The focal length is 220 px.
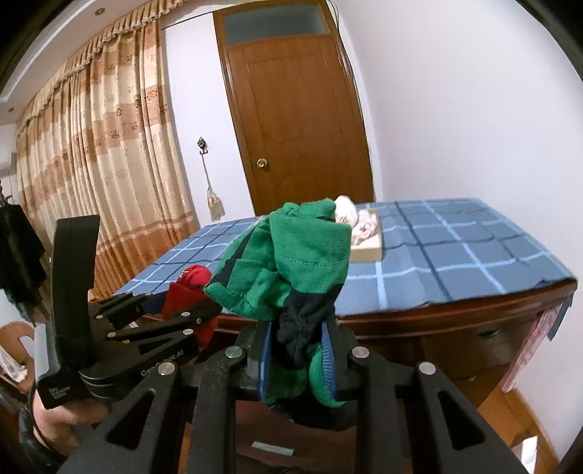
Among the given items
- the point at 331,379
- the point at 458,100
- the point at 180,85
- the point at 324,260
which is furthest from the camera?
the point at 180,85

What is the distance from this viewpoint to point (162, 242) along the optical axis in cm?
144.5

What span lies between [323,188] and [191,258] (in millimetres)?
1149

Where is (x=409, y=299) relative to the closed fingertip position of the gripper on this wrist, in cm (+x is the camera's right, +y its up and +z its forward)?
(16.4, -3.2, 15.6)

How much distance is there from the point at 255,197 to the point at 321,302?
1.503m

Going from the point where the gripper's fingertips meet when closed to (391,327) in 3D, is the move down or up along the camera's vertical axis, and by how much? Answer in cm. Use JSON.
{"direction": "down", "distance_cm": 7.3}

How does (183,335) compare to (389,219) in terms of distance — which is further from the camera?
(389,219)

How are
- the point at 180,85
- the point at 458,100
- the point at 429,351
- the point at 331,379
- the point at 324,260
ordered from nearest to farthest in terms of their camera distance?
the point at 331,379, the point at 324,260, the point at 429,351, the point at 458,100, the point at 180,85

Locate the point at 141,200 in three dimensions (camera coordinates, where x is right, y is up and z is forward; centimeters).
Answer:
(-109.3, 36.2, 129.9)

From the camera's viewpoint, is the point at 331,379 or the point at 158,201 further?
the point at 158,201

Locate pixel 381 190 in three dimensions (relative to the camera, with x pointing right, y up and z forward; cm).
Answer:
(66.4, 45.9, 156.8)

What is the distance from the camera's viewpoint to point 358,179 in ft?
5.027

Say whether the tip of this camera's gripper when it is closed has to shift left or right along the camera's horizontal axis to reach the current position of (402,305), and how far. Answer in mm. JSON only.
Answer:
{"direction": "right", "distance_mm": 148}

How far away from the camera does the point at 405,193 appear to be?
123.8 cm

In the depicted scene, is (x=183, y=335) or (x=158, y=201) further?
(x=158, y=201)

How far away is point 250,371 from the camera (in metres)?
0.070

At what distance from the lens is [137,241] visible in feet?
4.584

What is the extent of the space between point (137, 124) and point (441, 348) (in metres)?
1.872

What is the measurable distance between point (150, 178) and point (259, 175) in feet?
2.564

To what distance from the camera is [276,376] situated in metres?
0.097

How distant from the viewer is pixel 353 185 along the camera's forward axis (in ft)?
5.080

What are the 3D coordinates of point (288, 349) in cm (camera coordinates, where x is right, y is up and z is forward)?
(-0.3, -4.6, 9.8)

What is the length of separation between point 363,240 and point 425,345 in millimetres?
270

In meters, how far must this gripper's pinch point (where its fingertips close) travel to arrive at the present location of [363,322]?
0.192

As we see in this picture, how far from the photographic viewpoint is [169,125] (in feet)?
3.819

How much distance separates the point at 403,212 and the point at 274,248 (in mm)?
623

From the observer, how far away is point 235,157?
1.392 meters
